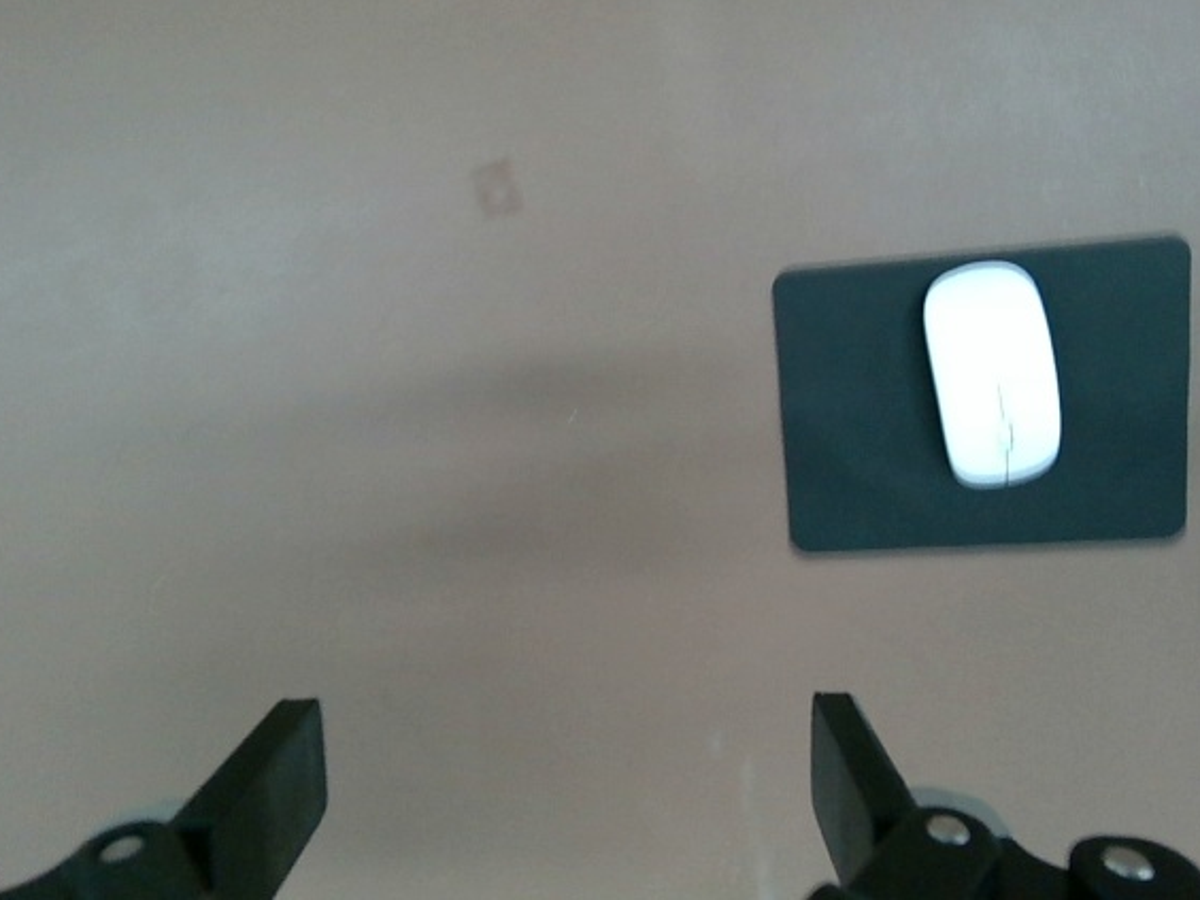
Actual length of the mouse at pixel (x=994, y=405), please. 11.8 cm
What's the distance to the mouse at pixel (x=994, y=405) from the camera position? 42.1 cm
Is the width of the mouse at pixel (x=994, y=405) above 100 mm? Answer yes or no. no
